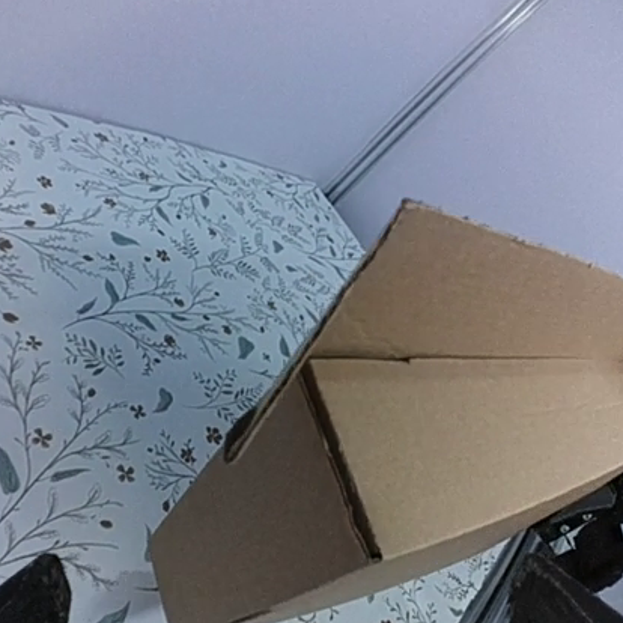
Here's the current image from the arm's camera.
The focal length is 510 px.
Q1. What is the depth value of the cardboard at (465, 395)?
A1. The camera is 16.8 centimetres from the cardboard.

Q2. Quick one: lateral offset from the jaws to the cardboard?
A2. 6.0 centimetres to the right, more or less.

